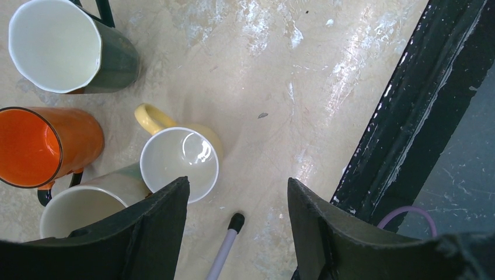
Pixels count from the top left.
If the image were mirrored left to right before planning, on which side, left or right, would the cream mug near x=82, y=210 appear?
right
To come at the cream mug near x=82, y=210 from its side facing the gripper, should you approach it from its left or right, in the camera's view?
right
